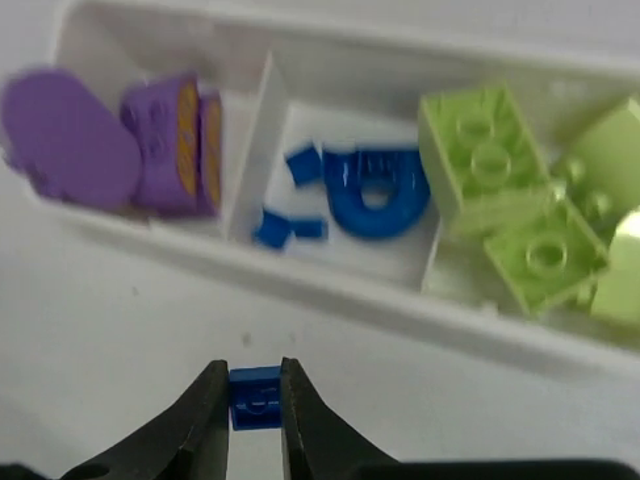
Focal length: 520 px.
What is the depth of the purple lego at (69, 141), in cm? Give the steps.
Real span ≈ 4.3 cm
Edges: (30, 181), (104, 107)
Apparent span = sqrt((104 - 30)^2 + (181 - 107)^2) = 105 px
Distance from the camera = focal length * real span / apparent span = 520 * 4.3 / 105 = 21.3 cm
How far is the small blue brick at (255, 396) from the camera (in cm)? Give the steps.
Real span ≈ 1.6 cm
Edges: (254, 368), (257, 427)
Apparent span = sqrt((257 - 254)^2 + (427 - 368)^2) = 59 px
Distance from the camera = focal length * real span / apparent span = 520 * 1.6 / 59 = 14.1 cm
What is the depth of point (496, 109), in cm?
18.1
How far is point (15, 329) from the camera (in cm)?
30.9
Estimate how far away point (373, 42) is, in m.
0.190
